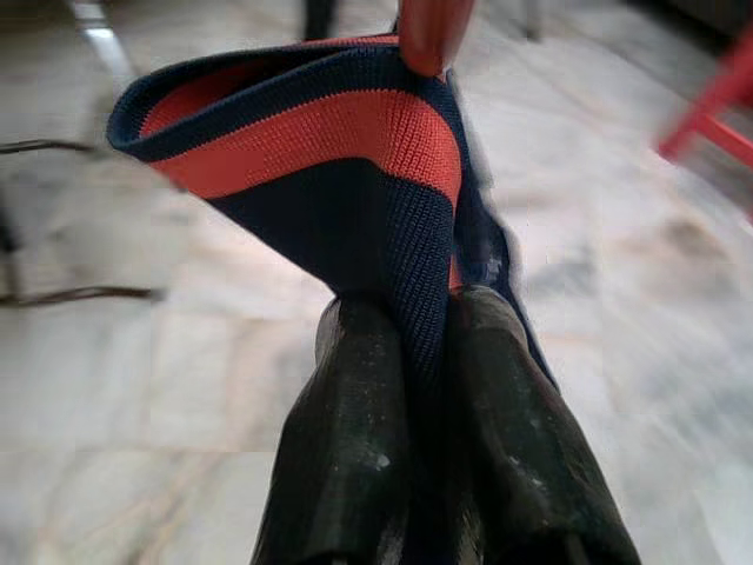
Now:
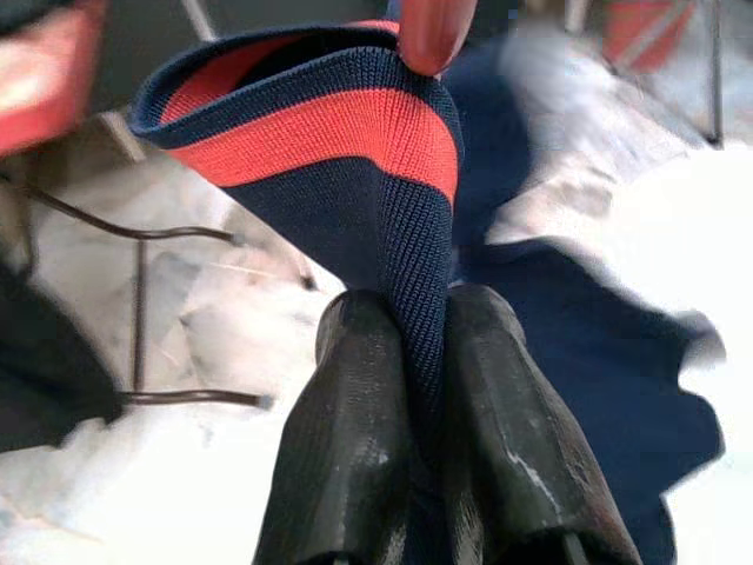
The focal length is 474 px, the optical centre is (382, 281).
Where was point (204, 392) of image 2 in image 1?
[89, 289]
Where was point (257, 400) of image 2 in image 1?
[148, 293]
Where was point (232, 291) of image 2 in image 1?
[102, 202]
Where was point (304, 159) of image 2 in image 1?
moved
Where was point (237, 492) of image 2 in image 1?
[142, 376]
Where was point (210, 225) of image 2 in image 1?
[63, 142]
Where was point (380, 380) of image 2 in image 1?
on the gripper
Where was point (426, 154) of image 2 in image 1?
moved
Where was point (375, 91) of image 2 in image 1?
moved
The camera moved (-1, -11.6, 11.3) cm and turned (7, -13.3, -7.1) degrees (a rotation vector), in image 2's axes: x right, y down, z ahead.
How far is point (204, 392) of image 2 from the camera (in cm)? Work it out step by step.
Same point in image 1: (89, 289)
Lens distortion: small
Corrected for the turn = (89, 289) rotated by (-7, 13.3, 7.1) degrees = (221, 317)
Parallax in y = 317 - 392 = -75 px
Pixels from centre = 317 - 281 = 36 px
Depth = (focal length · move down - pixels from centre · move ahead) / parallax = (474 · (-11.6) - 36 · 11.3) / (-75) = (-5498.4 - 406.8) / (-75) = -5905.2 / (-75) = 78.7 cm
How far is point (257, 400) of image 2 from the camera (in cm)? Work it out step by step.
Same point in image 1: (148, 293)
Lens distortion: small
Corrected for the turn = (148, 293) rotated by (-7, 13.3, 7.1) degrees = (268, 328)
Parallax in y = 328 - 400 = -72 px
Pixels from centre = 328 - 281 = 47 px
Depth = (focal length · move down - pixels from centre · move ahead) / parallax = (474 · (-11.6) - 47 · 11.3) / (-72) = (-5498.4 - 531.1) / (-72) = -6029.5 / (-72) = 83.7 cm
